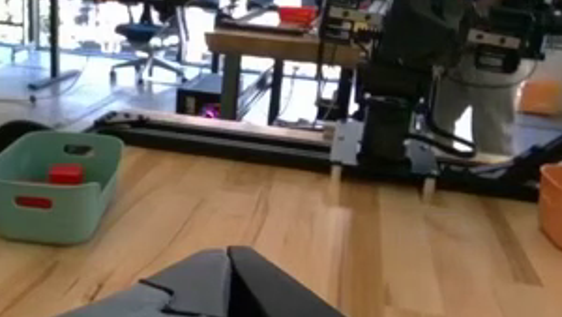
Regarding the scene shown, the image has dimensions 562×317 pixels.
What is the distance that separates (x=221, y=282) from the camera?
0.291ft

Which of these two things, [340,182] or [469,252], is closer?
[469,252]

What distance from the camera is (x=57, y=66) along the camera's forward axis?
15.383 feet

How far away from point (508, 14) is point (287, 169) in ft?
0.953

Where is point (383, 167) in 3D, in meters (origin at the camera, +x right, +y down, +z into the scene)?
(0.117, 0.011, 0.756)

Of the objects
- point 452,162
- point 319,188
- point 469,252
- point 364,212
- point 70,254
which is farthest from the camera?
point 452,162

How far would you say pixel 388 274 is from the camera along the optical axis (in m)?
0.534

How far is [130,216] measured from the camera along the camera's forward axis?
578 mm

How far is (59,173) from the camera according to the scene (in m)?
0.581

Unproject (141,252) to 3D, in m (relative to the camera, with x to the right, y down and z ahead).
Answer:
(-0.121, 0.081, 0.513)

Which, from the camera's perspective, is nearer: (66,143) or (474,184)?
(66,143)

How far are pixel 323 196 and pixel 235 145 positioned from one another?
0.509 feet

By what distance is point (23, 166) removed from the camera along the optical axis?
22.67 inches

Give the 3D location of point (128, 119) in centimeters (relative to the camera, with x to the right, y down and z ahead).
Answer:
(-21.7, -5.6, 84.0)

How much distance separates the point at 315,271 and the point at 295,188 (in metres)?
0.194

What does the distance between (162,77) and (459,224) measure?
4509mm

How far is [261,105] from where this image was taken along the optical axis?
3.377 m

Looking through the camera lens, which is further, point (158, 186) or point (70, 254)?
point (158, 186)

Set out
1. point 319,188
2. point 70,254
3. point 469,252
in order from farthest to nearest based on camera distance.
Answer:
point 319,188 → point 469,252 → point 70,254

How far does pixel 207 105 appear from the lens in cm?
284.1

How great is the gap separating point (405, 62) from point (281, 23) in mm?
1694

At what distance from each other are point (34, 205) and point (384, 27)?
357mm

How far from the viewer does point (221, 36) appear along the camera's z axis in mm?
2033
